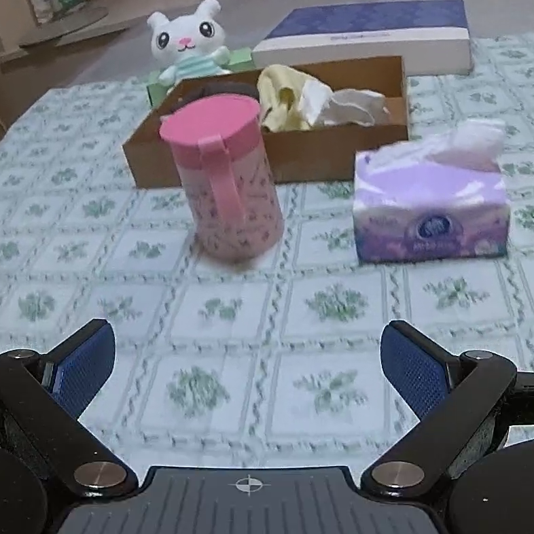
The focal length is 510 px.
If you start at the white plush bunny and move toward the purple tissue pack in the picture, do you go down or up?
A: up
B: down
B
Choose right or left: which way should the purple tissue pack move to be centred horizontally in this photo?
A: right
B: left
B
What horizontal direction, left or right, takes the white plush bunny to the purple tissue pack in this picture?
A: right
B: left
A
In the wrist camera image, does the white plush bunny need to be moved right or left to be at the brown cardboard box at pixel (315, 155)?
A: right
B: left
A
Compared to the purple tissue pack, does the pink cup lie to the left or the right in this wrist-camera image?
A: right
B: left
B
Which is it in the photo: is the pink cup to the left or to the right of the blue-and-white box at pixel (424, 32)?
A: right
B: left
B
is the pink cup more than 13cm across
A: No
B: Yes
A
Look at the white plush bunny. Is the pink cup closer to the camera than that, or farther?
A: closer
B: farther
A
